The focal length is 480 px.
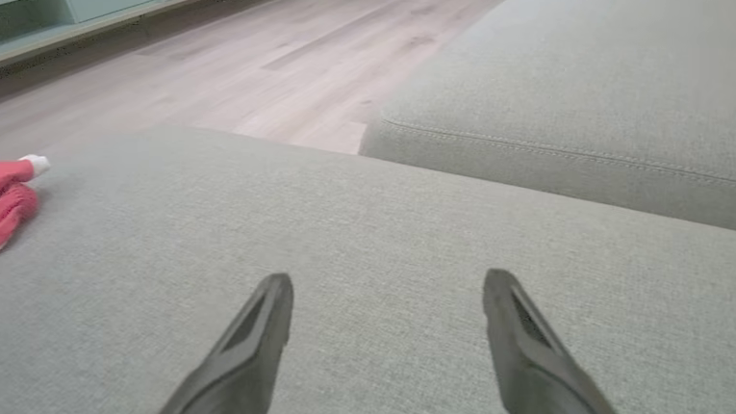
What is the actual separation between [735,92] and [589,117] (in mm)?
180

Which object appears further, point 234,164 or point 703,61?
point 703,61

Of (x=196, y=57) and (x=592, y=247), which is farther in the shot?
(x=196, y=57)

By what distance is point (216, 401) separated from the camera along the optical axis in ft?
0.24

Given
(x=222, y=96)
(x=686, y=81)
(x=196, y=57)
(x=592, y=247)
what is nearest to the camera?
(x=592, y=247)

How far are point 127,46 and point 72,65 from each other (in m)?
0.28

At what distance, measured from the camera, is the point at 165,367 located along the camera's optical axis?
0.24 metres

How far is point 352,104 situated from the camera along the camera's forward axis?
5.014 ft

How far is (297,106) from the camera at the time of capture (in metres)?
1.55

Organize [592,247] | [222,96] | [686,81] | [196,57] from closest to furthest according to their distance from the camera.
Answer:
1. [592,247]
2. [686,81]
3. [222,96]
4. [196,57]

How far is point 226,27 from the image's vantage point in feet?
8.20

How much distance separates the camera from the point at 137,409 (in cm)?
22.5

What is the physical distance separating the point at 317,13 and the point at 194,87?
3.545ft

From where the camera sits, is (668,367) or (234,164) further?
(234,164)

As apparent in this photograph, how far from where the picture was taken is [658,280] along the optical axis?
267 millimetres

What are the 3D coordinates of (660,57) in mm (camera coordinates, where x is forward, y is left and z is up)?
(611, -376, 192)

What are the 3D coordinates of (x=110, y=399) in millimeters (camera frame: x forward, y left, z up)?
(232, 130, -97)

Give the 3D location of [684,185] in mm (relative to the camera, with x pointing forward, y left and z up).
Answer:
(449, -306, 21)

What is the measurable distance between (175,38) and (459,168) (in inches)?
87.75

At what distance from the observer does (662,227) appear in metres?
0.32

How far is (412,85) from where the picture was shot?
651 mm

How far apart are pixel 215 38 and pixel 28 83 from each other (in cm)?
81.4

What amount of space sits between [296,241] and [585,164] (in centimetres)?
32.8
